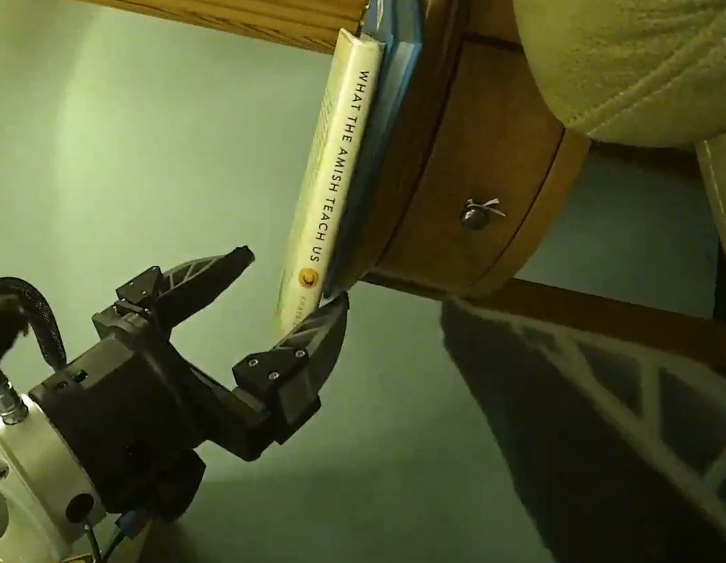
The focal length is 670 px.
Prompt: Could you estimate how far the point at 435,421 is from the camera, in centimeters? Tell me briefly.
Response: 93.7 centimetres from the camera.

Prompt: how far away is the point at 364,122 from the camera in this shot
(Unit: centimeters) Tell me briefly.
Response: 33.8 centimetres.

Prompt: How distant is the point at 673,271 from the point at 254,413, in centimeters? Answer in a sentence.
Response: I'd say 87.7 centimetres.

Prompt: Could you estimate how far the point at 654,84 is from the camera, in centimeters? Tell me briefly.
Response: Approximately 17.4 centimetres.

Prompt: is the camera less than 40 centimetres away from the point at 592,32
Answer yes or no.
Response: yes

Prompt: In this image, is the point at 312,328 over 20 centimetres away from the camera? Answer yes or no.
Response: yes

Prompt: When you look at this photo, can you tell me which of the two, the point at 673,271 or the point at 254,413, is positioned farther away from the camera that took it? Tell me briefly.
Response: the point at 673,271

